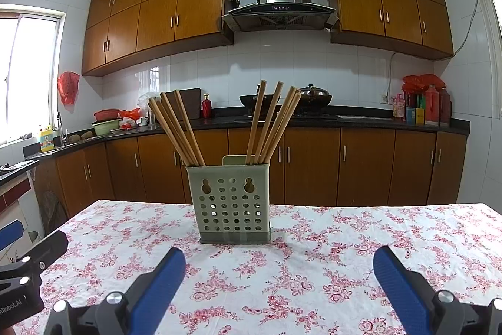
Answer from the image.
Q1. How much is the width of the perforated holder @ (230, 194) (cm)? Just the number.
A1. 13

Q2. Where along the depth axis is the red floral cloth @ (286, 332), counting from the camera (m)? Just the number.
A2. 0.22

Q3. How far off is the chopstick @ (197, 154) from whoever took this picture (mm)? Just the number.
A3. 328

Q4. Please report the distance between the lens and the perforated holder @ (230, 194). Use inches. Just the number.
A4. 14

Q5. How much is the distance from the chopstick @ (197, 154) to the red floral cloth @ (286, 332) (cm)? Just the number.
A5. 27

